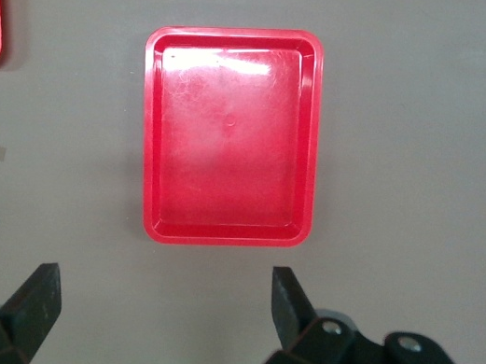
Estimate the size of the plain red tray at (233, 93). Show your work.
True size ~ 32.9 cm
Edges: (229, 245), (235, 29)
Apparent size = sqrt((235 - 229)**2 + (245 - 29)**2) = 216 px
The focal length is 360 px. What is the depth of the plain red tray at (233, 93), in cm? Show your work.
Distance from the camera = focal length * true size / apparent size = 360 * 32.9 / 216 = 54.8 cm
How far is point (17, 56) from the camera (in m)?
0.562
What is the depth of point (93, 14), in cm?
55.3
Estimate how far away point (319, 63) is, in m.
0.535
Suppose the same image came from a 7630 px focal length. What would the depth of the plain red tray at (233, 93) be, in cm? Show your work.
Distance from the camera = focal length * true size / apparent size = 7630 * 32.9 / 216 = 1162.2 cm
